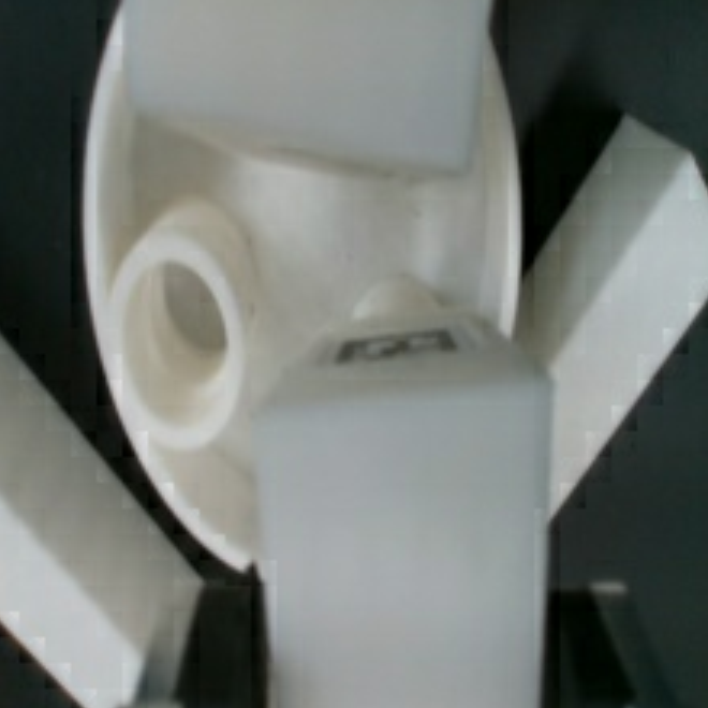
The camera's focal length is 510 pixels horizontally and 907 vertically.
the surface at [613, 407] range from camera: 12.7 cm
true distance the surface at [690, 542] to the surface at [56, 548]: 20.1 cm
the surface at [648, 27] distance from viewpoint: 13.7 cm
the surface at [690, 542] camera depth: 17.6 cm
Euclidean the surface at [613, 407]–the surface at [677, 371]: 5.1 cm
